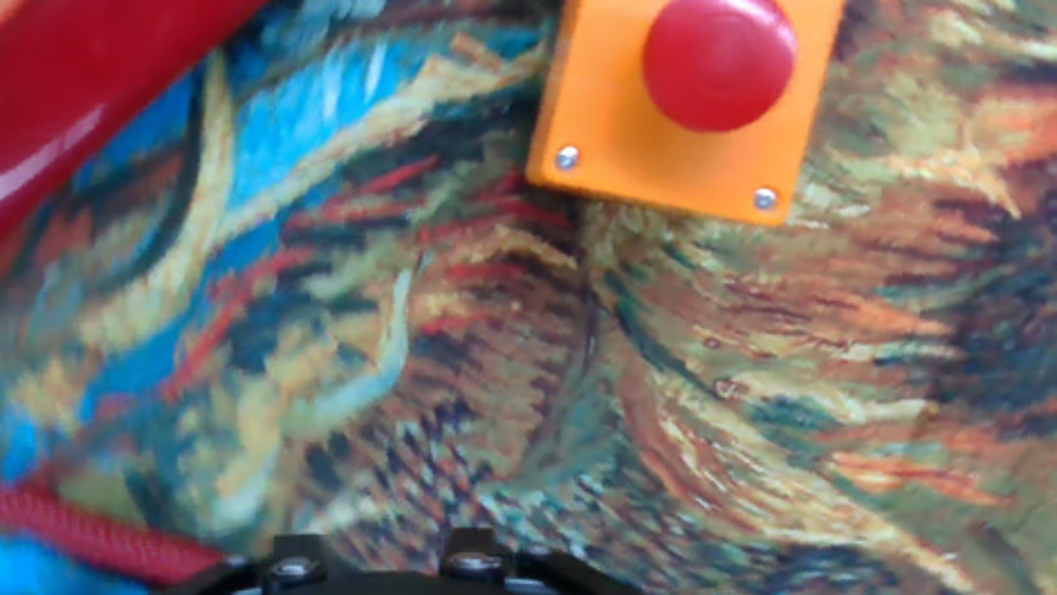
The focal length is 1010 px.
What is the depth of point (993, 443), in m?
0.364
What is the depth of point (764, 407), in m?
0.362
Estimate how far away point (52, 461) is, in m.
0.360
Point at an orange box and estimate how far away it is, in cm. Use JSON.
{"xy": [613, 151], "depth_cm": 29.0}
